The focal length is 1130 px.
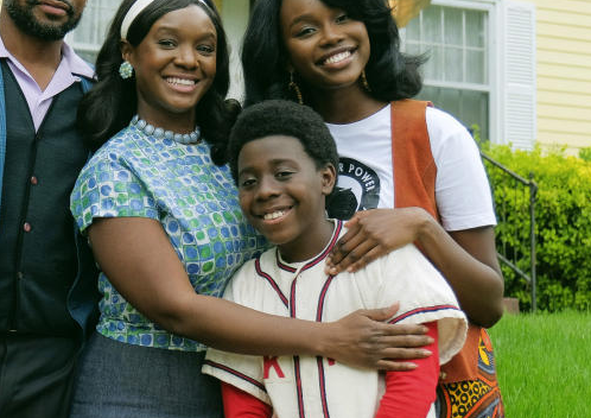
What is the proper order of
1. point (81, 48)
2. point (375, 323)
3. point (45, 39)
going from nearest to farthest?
point (375, 323)
point (45, 39)
point (81, 48)

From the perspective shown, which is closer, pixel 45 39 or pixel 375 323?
pixel 375 323

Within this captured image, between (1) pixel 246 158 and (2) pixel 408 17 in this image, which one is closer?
(1) pixel 246 158

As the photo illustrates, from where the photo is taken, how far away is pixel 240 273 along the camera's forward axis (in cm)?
255

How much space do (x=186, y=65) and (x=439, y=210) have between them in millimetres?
685

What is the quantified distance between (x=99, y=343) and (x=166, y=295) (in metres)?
0.32

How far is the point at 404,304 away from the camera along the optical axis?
235cm

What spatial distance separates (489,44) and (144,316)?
38.6 ft

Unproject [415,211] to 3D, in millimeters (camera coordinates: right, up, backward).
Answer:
(259, -7, -2462)

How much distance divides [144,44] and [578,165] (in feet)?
28.0

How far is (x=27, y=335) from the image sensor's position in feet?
8.92

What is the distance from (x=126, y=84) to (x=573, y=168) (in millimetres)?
8360

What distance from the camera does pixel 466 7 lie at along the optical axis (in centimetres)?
1371

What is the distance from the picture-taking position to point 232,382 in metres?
2.40

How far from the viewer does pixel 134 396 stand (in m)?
2.50

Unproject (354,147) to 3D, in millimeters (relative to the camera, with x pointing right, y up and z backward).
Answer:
(139, 146, -2706)

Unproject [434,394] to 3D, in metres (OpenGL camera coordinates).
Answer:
(0.29, -0.39, -2.37)

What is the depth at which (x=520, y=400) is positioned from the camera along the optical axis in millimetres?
5516

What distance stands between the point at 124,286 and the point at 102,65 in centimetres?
66

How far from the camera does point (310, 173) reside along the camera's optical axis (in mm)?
2444

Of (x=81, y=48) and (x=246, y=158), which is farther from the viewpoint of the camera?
(x=81, y=48)

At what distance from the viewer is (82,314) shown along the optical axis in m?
2.73

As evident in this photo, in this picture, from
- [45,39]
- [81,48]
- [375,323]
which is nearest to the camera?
[375,323]
